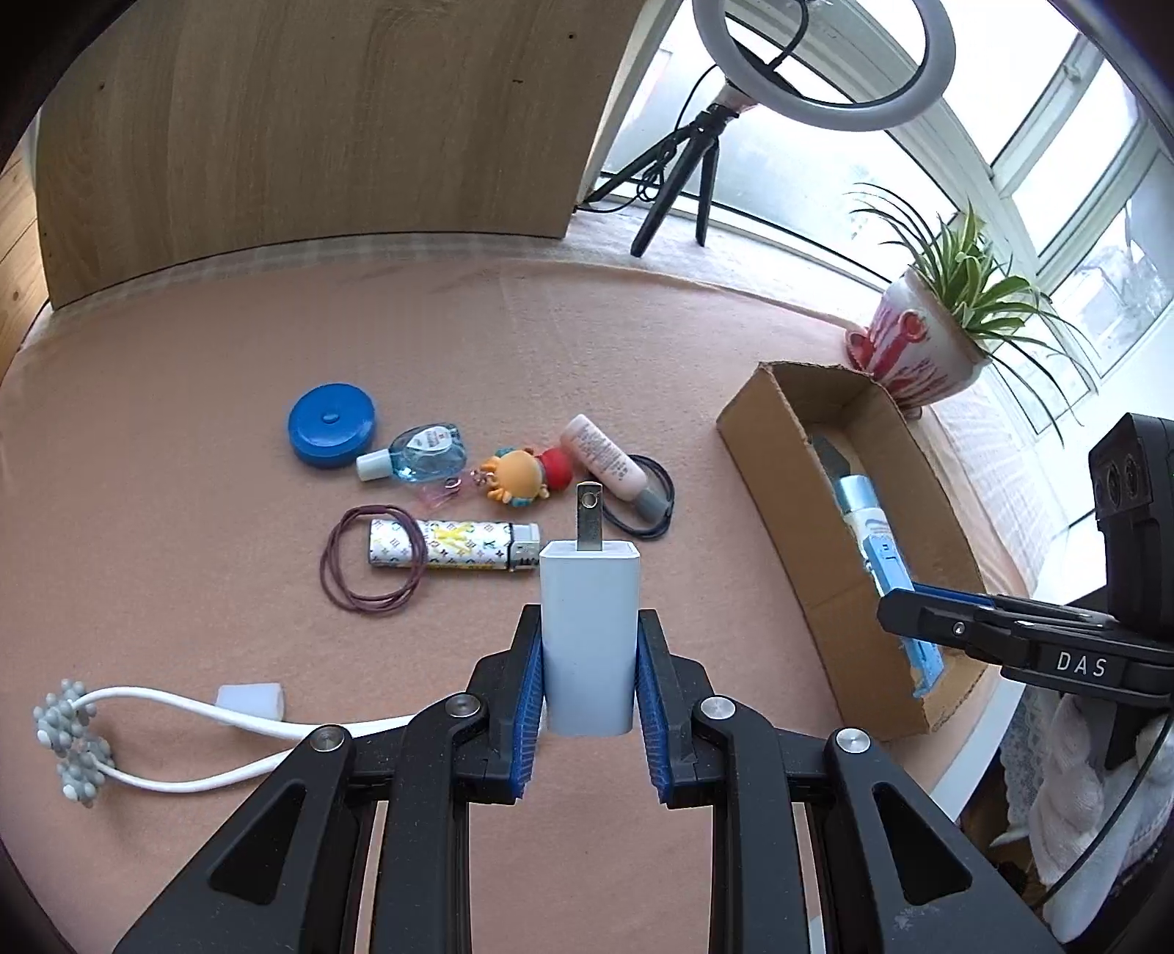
The blue cap @ (332, 419) and the cardboard box differ in depth, and the closer of them is the blue cap.
Measured in 3D, the distance from the white charger @ (588, 574) to the cardboard box @ (784, 405) is 20 centimeters.
For the white charger @ (588, 574), the width is 2 centimeters.
